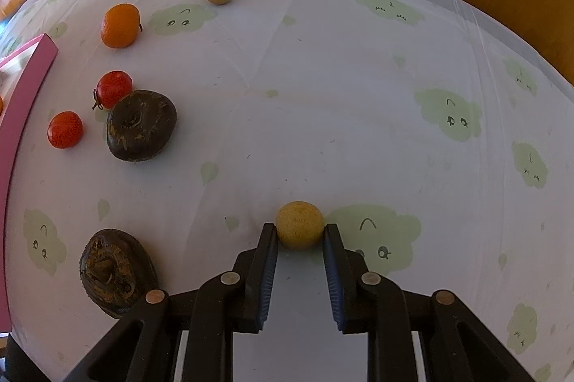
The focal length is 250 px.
How wide must the gripper open to fit around the small yellow-green fruit located at (x=299, y=221)? Answer in a sentence.
Answer: For the small yellow-green fruit located at (x=299, y=221), the width is 2.2 cm.
Which one is farther, camera-wise: the smaller orange located at (x=122, y=22) or the small yellow-green fruit located at (x=299, y=221)? Answer in a sentence.
Answer: Out of the smaller orange located at (x=122, y=22) and the small yellow-green fruit located at (x=299, y=221), the one further from the camera is the smaller orange.
Work out how far the red tomato located at (x=115, y=84) is from the camera's viewpoint. Answer in a sentence.
Answer: The distance between the lens and the red tomato located at (x=115, y=84) is 12.4 cm.
